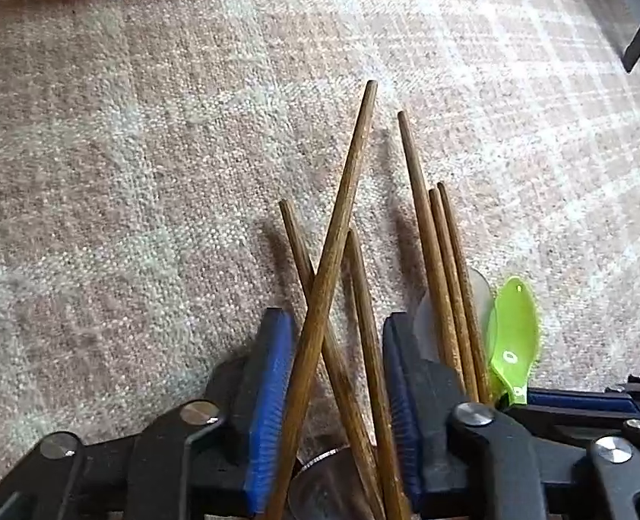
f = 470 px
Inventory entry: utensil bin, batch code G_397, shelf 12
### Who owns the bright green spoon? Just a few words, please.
The photo can't tell me that.

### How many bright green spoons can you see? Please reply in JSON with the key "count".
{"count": 1}

### How far away does the surface at (90,35) sit from the point where this was shot?
About 12.6 cm

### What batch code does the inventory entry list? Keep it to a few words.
Batch code G_397.

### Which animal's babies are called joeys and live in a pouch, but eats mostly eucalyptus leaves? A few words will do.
The koala.

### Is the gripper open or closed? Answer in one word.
Open

